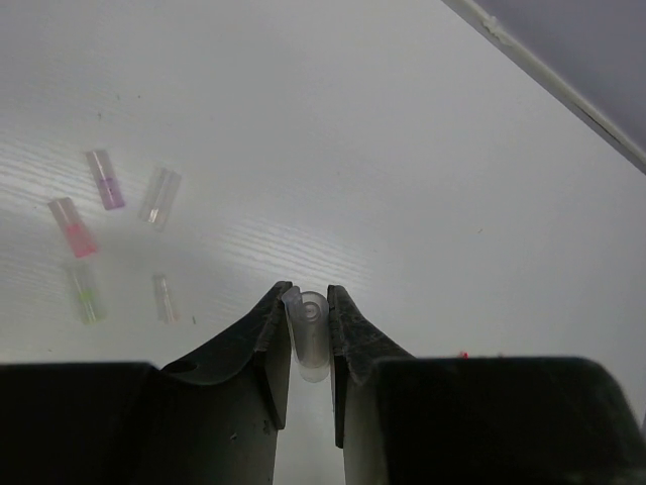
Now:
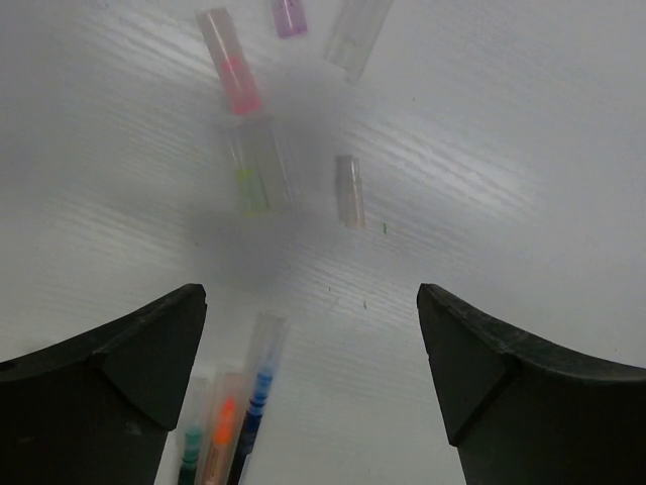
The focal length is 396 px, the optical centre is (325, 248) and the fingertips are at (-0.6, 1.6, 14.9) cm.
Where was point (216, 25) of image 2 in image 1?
[62, 207]
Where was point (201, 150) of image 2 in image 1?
[51, 282]
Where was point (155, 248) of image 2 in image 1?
[15, 356]
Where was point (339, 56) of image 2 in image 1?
[148, 217]
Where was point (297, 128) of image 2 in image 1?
[123, 262]
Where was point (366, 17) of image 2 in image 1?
[164, 195]
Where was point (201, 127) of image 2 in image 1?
[51, 268]
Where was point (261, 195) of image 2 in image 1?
[99, 308]
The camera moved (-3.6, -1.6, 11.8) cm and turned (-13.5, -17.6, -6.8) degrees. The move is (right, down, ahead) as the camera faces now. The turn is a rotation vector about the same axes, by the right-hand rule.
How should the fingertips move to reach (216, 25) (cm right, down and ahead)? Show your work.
Match in image 1: (62, 207)
Lens distortion: small
Corrected for the turn = (62, 207) rotated by (13.5, 17.6, 6.8) degrees = (213, 98)
Disparity in y = 98 − 25 = 73 px
Pixels from centre = 98 − 248 = -150 px
Depth = (focal length × move down − pixels from centre × move ahead) ÷ disparity = (396 × (-1.6) − (-150) × 11.8) ÷ 73 = (-633.6 − (-1770)) ÷ 73 = 1136.4 ÷ 73 = 15.6 cm
Right of the camera ≈ -4.4 cm
Down from the camera ≈ -8.9 cm
Offset = (right, down, depth) − fingertips = (-4.4, -8.9, 15.6) − (-0.6, 1.6, 14.9) = (-3.8, -10.5, 0.7) cm
Between the fingers? no
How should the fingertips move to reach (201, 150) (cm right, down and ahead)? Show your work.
Match in image 1: (51, 282)
Lens distortion: small, but the point shifts too little to triangulate reliably
Estimated depth ≈ 17.3 cm
Right of the camera = (x − centre x) × depth ÷ focal length = (201 − 325) × 17.3 ÷ 396 = -5.4 cm
Down from the camera = (y − centre y) × depth ÷ focal length = (150 − 248) × 17.3 ÷ 396 = -4.3 cm
Offset = (right, down, depth) − fingertips = (-5.4, -4.3, 17.3) − (-0.6, 1.6, 14.9) = (-4.8, -5.9, 2.4) cm
Between the fingers? no
